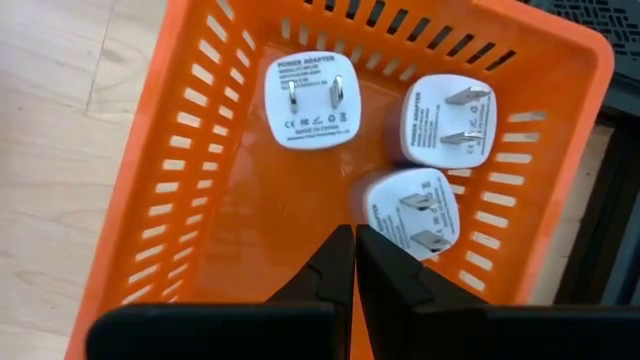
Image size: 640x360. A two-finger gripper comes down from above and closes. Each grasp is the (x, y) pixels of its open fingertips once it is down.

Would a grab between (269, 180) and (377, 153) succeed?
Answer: No

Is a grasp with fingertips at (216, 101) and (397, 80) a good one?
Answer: No

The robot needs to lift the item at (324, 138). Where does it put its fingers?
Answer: [[256, 110], [362, 95]]

